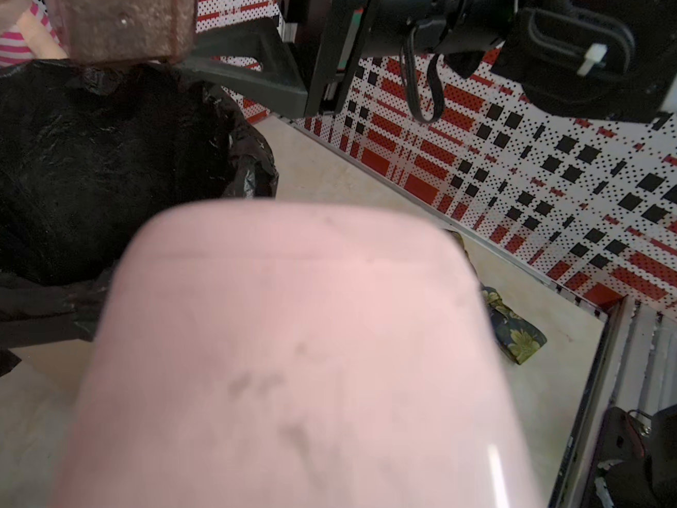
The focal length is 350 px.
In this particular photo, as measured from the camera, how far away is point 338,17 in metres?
0.164

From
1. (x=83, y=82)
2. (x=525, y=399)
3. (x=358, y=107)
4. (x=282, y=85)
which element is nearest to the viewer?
(x=282, y=85)

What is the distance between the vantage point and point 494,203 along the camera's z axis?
0.692 meters

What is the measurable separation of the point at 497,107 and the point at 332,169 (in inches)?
11.28

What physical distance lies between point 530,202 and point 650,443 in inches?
14.57

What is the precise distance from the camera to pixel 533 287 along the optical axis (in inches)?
24.38

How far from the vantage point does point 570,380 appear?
53.1cm

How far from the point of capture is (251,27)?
19.8cm

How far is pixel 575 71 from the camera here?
193 millimetres

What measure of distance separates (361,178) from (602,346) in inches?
17.70

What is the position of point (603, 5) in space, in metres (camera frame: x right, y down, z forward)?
(0.121, -0.108, 0.183)

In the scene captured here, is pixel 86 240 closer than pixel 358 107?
Yes

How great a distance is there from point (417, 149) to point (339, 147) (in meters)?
0.192

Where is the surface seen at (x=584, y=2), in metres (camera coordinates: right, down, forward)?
(0.116, -0.114, 0.188)

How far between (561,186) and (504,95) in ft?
0.535

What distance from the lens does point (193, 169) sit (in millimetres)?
311

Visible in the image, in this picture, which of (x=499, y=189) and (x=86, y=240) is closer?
(x=86, y=240)

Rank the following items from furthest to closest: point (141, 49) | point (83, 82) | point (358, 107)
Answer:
point (358, 107) > point (83, 82) > point (141, 49)

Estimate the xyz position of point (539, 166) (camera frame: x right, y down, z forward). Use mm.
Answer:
(314, -132, 618)

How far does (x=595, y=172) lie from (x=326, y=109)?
53.0 centimetres

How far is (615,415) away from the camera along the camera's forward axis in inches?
19.74

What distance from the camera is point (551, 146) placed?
1.947 feet

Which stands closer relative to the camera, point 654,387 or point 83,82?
point 83,82
